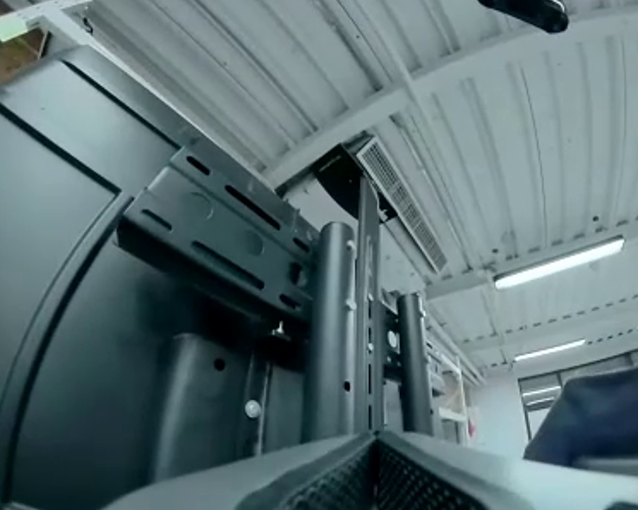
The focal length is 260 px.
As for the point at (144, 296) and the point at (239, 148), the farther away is the point at (239, 148).
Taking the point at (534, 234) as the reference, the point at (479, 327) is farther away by 1.2 m.
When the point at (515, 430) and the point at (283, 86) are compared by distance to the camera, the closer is the point at (283, 86).
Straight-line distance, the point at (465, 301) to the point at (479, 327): 0.8 m.
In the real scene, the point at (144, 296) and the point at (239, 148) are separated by 1.8 m, point to point.
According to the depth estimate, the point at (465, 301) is 2.7 m from the camera.
